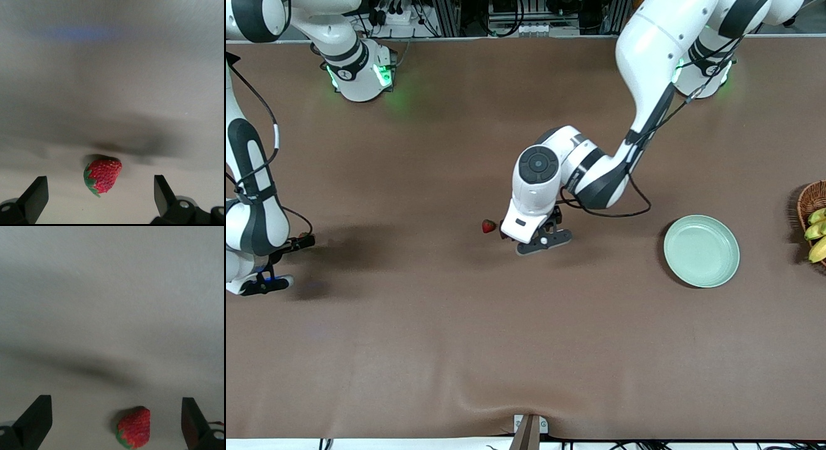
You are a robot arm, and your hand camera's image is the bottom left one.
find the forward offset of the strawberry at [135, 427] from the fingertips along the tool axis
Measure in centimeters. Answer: 4.3 cm
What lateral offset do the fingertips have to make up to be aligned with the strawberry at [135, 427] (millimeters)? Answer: Right 14 mm
